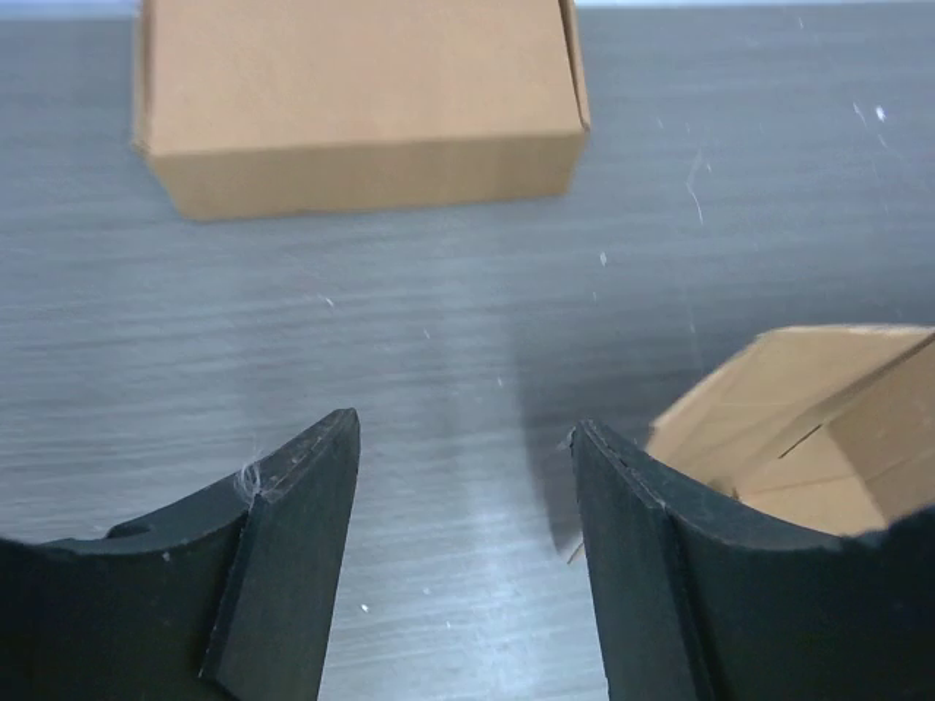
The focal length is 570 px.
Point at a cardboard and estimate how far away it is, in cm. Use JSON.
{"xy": [278, 105], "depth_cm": 32.8}
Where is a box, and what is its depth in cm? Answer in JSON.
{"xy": [783, 431], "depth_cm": 28.0}
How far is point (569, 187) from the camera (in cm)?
39.3
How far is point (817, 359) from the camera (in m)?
0.220
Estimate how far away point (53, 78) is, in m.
0.393
